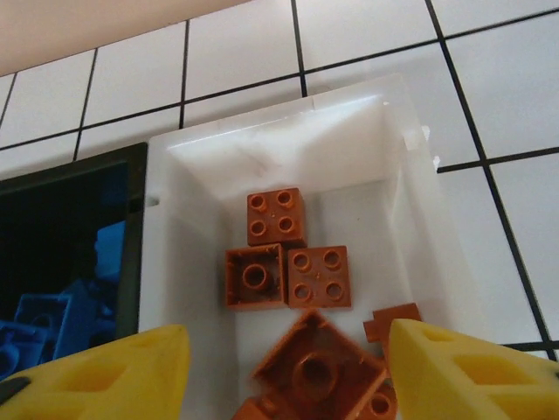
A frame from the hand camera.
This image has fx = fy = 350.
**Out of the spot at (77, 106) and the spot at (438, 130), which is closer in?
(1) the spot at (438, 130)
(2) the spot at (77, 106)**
1

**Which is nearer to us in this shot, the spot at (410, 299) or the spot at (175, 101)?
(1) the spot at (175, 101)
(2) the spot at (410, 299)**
2

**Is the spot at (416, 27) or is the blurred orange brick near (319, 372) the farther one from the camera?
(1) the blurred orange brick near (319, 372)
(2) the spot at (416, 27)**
2

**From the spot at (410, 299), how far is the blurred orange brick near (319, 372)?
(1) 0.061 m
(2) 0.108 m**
1

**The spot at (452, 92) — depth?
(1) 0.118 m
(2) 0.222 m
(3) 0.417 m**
2

